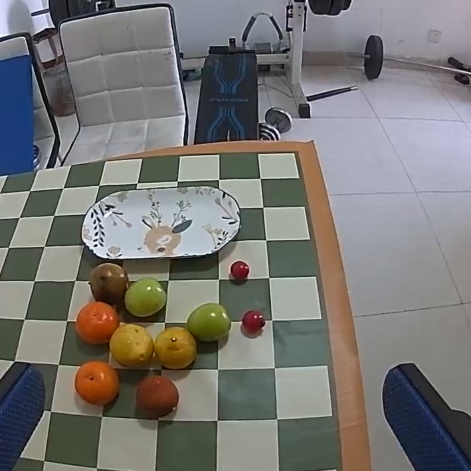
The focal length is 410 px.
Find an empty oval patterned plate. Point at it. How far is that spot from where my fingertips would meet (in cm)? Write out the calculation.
Where the fingertips would meet: at (215, 361), depth ≈ 12.9 cm
Empty oval patterned plate: at (162, 223), depth ≈ 71.6 cm
Forward = object depth - fingertip depth = 71.6 - 12.9 = 58.7 cm
Right of the fingertips ≈ -8.7 cm
Down from the fingertips ≈ -7.9 cm
Straight-line distance = √(forward² + right² + down²) = √(58.7² + (-8.7)² + (-7.9)²) = 59.9 cm
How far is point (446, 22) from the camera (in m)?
2.12
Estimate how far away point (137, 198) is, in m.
0.74
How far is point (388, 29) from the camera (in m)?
2.23
